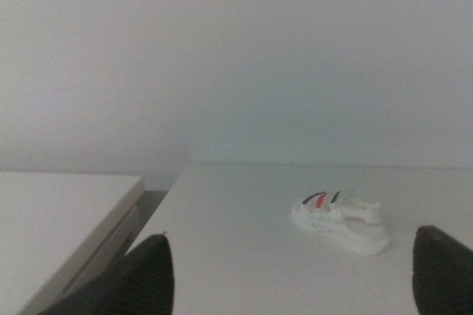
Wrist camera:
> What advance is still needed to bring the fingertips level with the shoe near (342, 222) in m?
About 0.314 m
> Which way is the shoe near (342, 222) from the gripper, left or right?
Right
